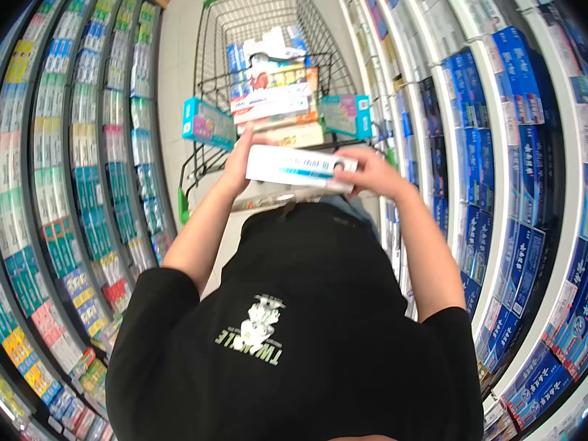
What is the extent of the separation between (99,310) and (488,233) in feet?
5.13

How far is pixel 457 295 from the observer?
292 millimetres

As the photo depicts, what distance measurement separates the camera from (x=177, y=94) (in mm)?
1346

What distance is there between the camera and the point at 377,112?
108.4 cm

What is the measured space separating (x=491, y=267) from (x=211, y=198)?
686 mm

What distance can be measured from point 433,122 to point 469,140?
231 millimetres

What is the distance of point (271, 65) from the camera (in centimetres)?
80.2

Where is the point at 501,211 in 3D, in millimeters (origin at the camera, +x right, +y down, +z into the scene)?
(495, -28, 365)

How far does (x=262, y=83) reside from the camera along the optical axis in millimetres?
801

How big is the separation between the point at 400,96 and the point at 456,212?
61.6cm

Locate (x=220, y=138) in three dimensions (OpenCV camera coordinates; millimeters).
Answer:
(-219, -247, 619)

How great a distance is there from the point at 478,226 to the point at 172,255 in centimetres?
77.5

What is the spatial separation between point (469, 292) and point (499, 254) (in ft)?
0.75

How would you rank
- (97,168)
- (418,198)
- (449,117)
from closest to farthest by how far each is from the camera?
(418,198) → (449,117) → (97,168)

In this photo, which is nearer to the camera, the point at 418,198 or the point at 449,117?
the point at 418,198

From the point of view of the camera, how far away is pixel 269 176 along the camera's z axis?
0.38m

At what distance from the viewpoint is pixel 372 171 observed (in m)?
0.36

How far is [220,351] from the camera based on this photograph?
0.17 meters

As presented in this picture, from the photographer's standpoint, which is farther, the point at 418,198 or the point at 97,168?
the point at 97,168

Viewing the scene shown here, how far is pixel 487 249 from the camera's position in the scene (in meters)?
0.46

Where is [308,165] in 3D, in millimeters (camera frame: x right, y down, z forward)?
(24, -92, 369)

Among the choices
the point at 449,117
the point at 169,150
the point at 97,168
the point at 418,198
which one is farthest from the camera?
the point at 169,150

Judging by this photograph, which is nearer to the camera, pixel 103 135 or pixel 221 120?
pixel 221 120
